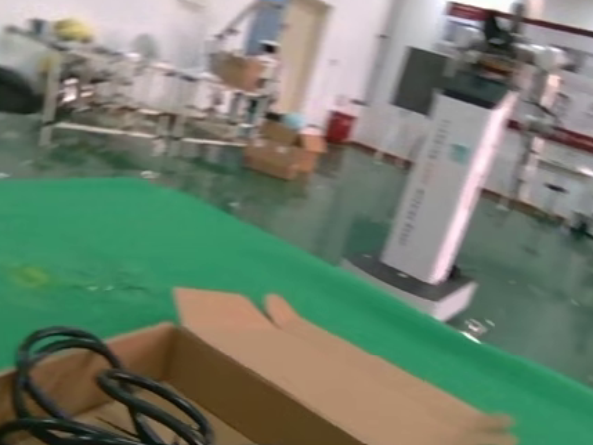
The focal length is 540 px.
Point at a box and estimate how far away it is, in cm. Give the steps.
Pixel: (242, 72)
Endpoints: (213, 68), (262, 76)
Size in the image = sqrt((262 - 213)**2 + (76 - 68)**2) = 50 px
Actual size ~ 48.3 cm
Distance = focal length * actual size / size in the image = 540 * 48.3 / 50 = 521.6 cm
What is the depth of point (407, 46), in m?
6.812
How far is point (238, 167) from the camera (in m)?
5.153
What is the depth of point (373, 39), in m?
6.872
